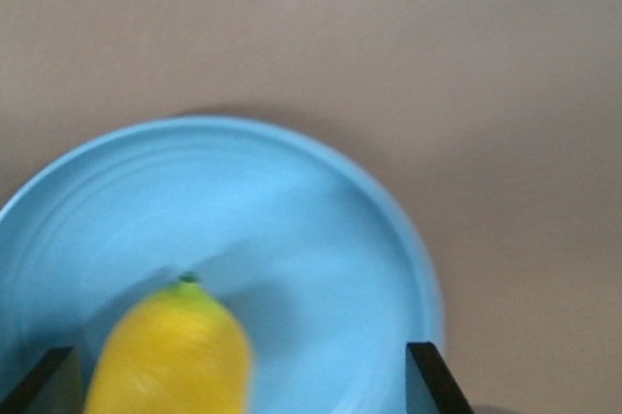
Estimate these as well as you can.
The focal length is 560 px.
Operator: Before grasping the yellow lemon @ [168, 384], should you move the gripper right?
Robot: No
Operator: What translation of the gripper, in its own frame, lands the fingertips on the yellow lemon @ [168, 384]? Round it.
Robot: It's 1 inch left, 1 inch down and 1 inch forward.
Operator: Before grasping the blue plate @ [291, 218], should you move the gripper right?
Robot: Yes
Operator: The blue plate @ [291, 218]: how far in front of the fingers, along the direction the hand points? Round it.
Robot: About 3 inches along the axis.
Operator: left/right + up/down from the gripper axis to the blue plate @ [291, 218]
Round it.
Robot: The in-plane displacement from the gripper axis to the blue plate @ [291, 218] amounts to 1 inch to the right and 1 inch up.
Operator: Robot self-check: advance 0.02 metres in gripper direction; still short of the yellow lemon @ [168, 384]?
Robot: Yes
